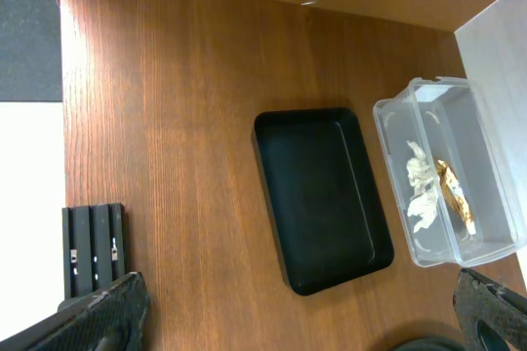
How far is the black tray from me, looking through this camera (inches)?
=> Roughly 20.2 in.
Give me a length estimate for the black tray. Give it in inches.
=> Somewhere around 11.0 in.
